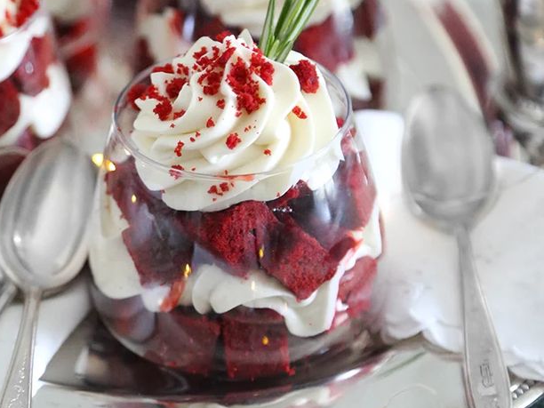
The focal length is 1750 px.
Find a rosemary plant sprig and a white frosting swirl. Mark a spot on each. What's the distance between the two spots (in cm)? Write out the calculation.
Rosemary plant sprig: pixel (290, 16), depth ~ 52.6 cm
White frosting swirl: pixel (233, 128), depth ~ 50.3 cm
Difference in the image plane ~ 3.8 cm
Depth difference = 52.6 - 50.3 = 2.3 cm
Straight-line distance = sqrt(difference in the image plane**2 + depth difference**2) = sqrt(3.8**2 + 2.3**2) = 4.4 cm
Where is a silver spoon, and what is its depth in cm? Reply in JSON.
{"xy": [34, 271], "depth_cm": 55.4}
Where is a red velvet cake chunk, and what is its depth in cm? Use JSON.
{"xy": [235, 235], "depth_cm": 49.3}
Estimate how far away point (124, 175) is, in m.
0.52
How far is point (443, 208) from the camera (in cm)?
57.2
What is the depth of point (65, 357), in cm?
54.5
